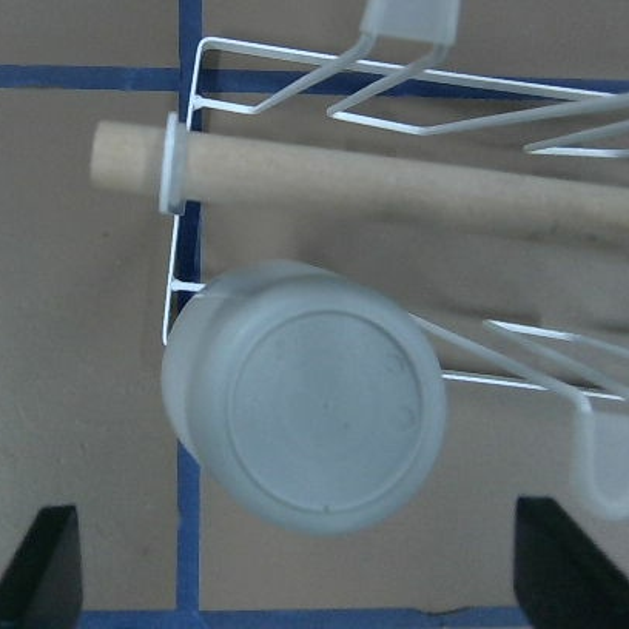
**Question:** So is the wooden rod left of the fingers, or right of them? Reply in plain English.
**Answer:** Left for the wooden rod.

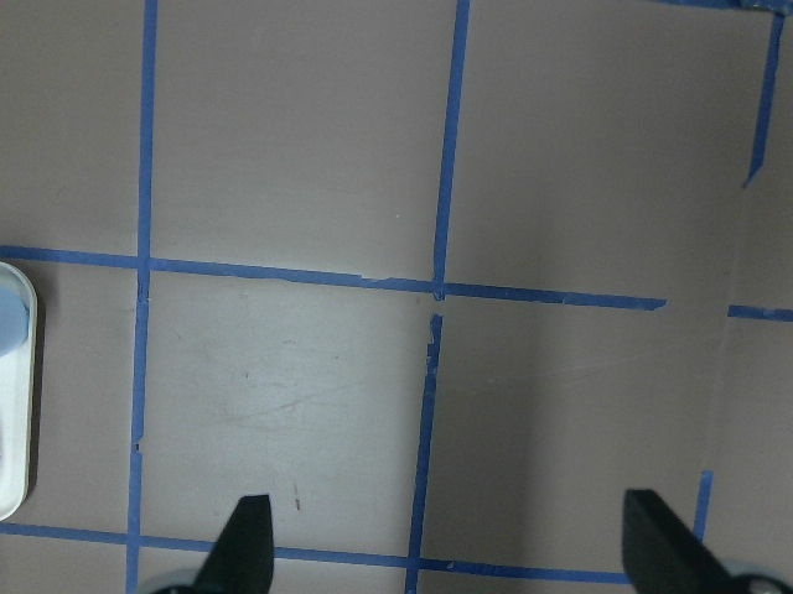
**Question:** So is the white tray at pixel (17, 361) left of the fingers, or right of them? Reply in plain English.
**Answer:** Left for the white tray.

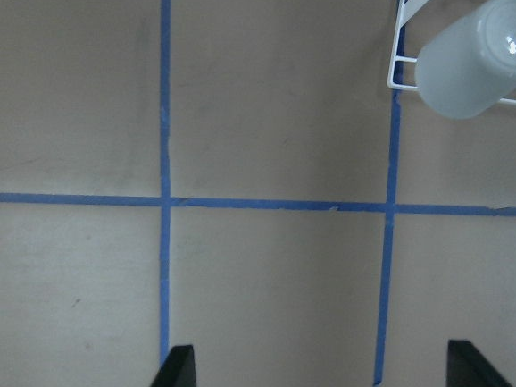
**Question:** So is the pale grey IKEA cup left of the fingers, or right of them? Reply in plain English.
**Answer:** Right for the pale grey IKEA cup.

